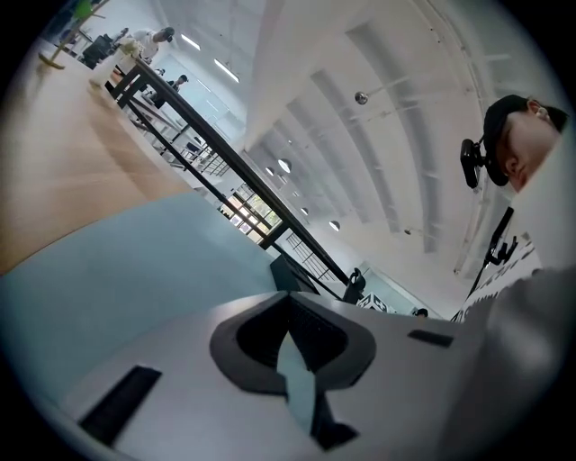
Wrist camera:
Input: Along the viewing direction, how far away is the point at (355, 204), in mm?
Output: Close to 5194 mm.
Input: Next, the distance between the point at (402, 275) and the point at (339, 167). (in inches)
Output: I'd say 176.8 in.
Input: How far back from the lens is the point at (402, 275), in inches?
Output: It's about 155.2 in away.
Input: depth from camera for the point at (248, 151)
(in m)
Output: It's about 6.337 m away.
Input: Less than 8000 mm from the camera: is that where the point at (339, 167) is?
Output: Yes.
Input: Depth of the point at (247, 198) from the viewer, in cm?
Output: I'd say 751.9 cm.
